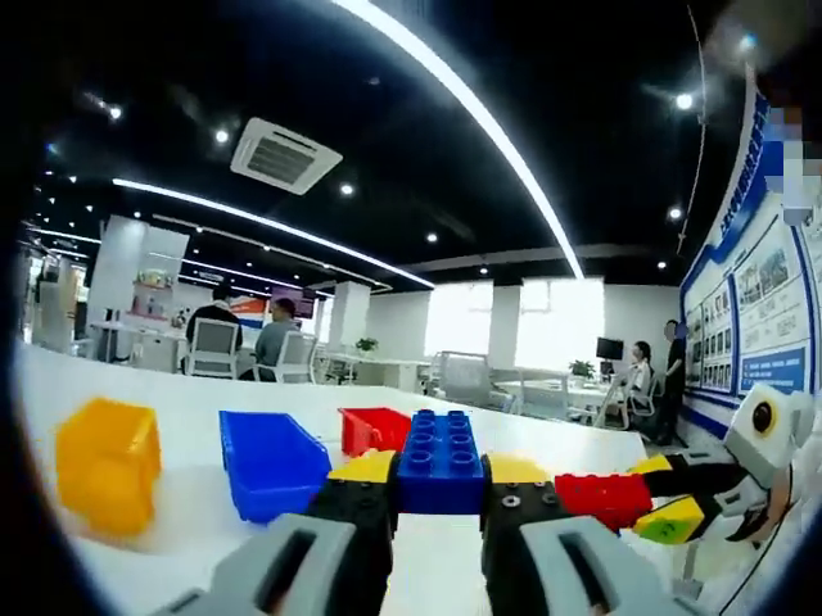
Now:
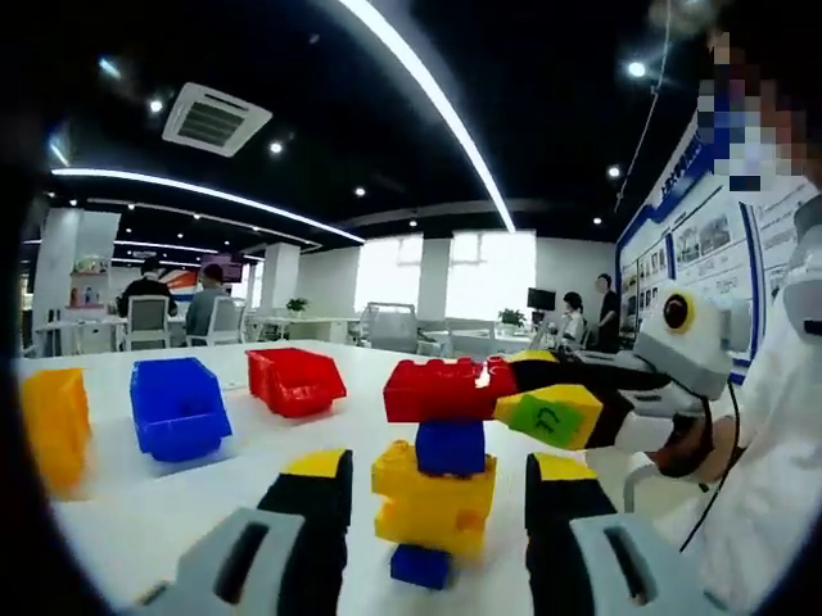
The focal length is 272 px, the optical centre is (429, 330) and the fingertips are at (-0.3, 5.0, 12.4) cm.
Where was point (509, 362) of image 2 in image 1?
[641, 474]
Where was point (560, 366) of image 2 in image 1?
[674, 472]
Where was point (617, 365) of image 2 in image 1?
[711, 461]
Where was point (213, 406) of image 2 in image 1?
[316, 476]
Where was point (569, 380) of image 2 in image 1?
[682, 489]
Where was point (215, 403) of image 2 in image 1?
[318, 473]
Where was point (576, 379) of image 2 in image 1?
[685, 486]
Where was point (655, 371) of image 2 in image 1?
[737, 464]
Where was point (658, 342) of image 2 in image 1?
[746, 441]
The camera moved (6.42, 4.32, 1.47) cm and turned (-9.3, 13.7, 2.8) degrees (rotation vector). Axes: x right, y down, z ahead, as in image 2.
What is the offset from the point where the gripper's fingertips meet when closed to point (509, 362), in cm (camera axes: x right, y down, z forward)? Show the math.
In image 1: (641, 474)
Lens distortion: too large to triangulate
Estimated depth ≈ 14.6 cm
Right of the camera = (x - centre x) · depth / focal length = (509 - 429) · 14.6 / 272 = 4.3 cm
Down from the camera = (y - centre y) · depth / focal length = (362 - 330) · 14.6 / 272 = 1.7 cm
Offset = (right, down, depth) - fingertips = (4.3, 1.7, 14.6) - (-0.3, 5.0, 12.4) = (4.6, -3.3, 2.2) cm
Between the fingers? no
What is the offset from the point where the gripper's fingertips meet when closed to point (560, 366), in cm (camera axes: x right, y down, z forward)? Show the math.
In image 1: (674, 472)
Lens distortion: too large to triangulate
Estimated depth ≈ 14.6 cm
Right of the camera ≈ 7.7 cm
Down from the camera ≈ 2.1 cm
Offset = (right, down, depth) - fingertips = (7.7, 2.1, 14.6) - (-0.3, 5.0, 12.4) = (8.0, -2.9, 2.2) cm
Between the fingers? no
